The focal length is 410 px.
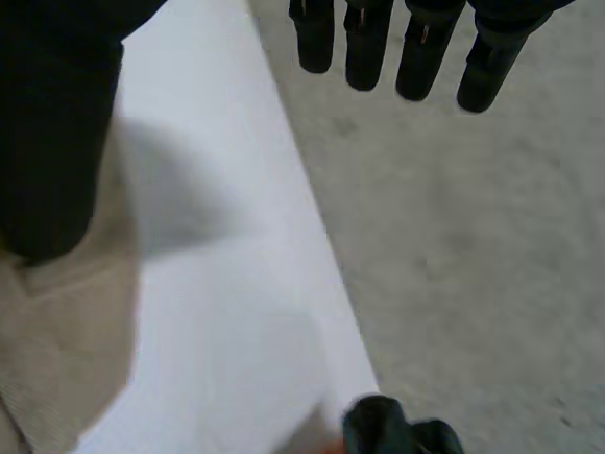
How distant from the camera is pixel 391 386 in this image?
1.840ft

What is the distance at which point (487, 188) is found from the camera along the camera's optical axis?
50.3cm

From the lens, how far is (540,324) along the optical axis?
502 mm

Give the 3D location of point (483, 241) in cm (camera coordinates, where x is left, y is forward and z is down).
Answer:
(-22.2, 51.0, 1.8)

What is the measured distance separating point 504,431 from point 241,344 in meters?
0.45

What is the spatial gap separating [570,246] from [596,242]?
26 millimetres

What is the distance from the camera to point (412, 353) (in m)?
0.55

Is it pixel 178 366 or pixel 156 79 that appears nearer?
pixel 178 366

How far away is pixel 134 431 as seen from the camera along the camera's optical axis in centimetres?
15.6

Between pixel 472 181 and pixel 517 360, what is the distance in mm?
230

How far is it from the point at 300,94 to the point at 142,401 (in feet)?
1.53

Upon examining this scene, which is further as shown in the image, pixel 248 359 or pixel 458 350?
pixel 458 350

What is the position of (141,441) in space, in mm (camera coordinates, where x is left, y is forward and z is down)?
(63, 158, 85)

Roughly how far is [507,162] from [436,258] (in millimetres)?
142

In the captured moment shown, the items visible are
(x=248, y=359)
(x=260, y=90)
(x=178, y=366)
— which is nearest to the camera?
(x=178, y=366)

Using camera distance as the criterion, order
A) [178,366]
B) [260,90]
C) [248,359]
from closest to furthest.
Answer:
1. [178,366]
2. [248,359]
3. [260,90]

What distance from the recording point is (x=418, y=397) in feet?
1.81

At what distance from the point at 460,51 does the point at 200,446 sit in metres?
0.50

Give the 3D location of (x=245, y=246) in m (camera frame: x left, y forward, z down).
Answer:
(0.042, 0.300, 0.015)

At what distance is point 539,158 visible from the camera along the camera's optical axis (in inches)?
19.06

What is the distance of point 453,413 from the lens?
1.779 ft

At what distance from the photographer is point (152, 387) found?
0.563 ft

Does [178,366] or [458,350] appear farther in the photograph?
[458,350]
